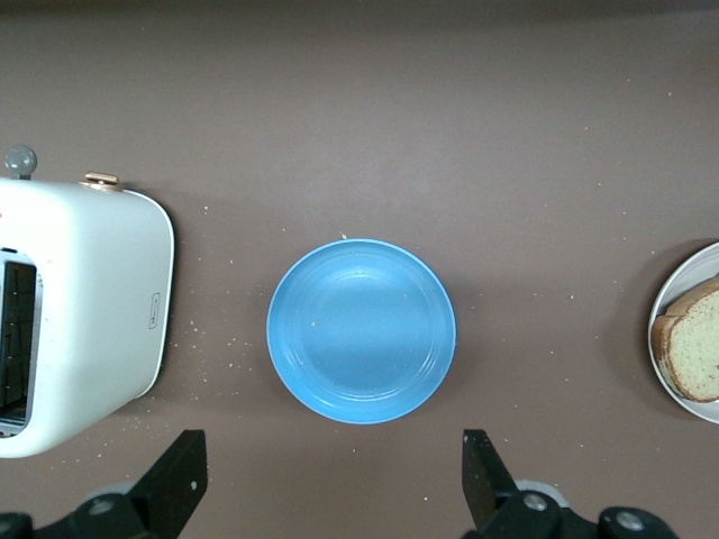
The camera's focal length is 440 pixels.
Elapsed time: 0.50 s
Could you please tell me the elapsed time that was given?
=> 0.50 s
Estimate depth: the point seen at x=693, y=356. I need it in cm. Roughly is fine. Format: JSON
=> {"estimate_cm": 43}
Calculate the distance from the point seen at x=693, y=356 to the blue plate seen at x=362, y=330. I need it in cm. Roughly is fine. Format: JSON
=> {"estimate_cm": 33}
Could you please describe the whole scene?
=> A brownish-grey surface scattered with small crumbs holds a white toaster on the left and an empty blue plate in the middle. On the right, partly out of view, sliced bread rests on a white plate. Two dark gripper fingers reach in from the bottom edge.
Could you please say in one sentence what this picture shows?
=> The picture shows a robot gripper's view of a crumb-covered surface with a toaster, an empty plate and a plate of bread.
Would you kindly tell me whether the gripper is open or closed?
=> It is open.
